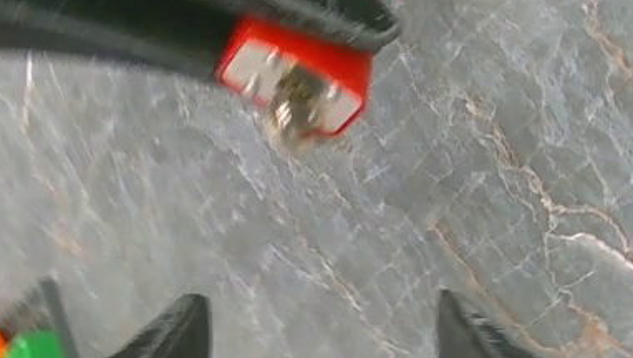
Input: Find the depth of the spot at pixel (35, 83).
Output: Approx. 17.0 in
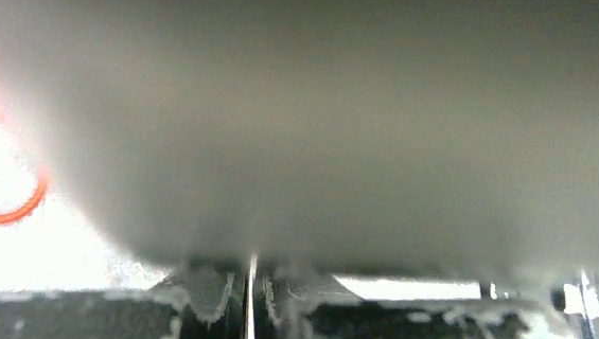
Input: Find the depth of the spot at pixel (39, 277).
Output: Approx. 10.7 in
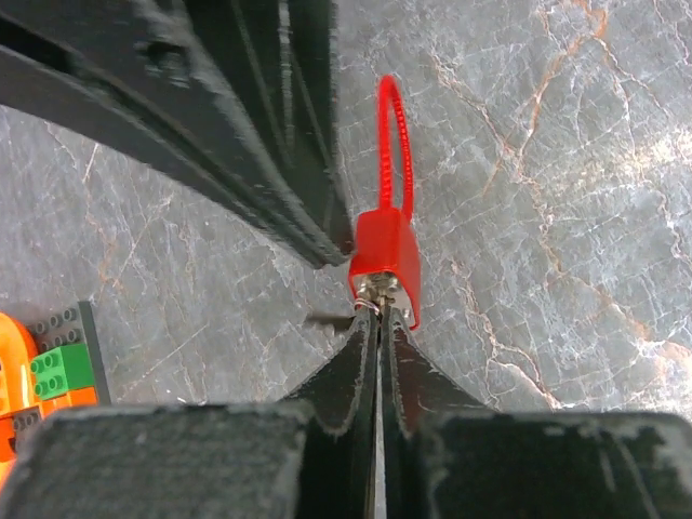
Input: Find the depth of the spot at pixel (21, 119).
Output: Approx. 16.5 in
